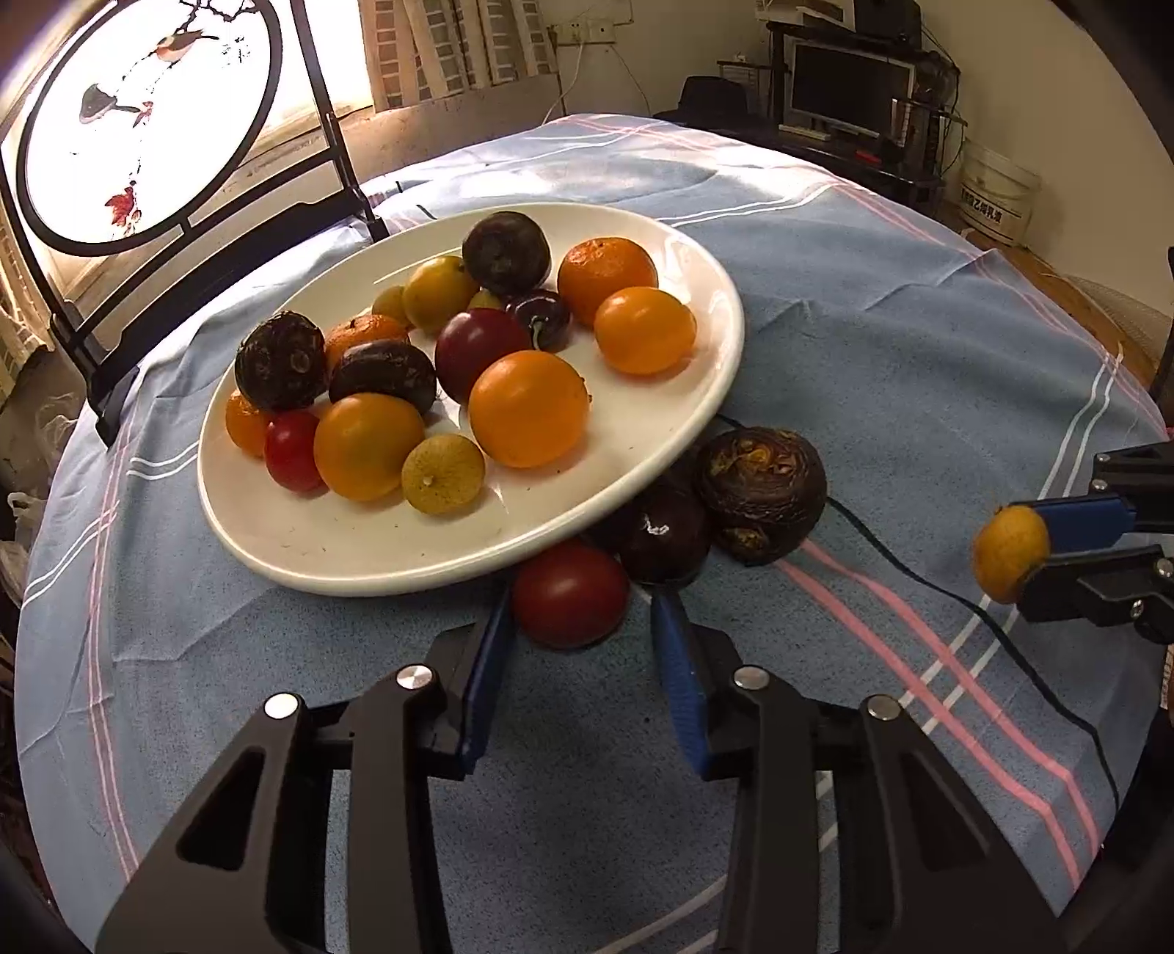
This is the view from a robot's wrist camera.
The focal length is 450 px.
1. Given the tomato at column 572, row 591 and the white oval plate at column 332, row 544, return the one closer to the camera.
The tomato is the nearer one.
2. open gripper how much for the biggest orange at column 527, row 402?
It measures about 3.9 cm.
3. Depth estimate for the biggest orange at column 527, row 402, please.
13.5 cm or so.
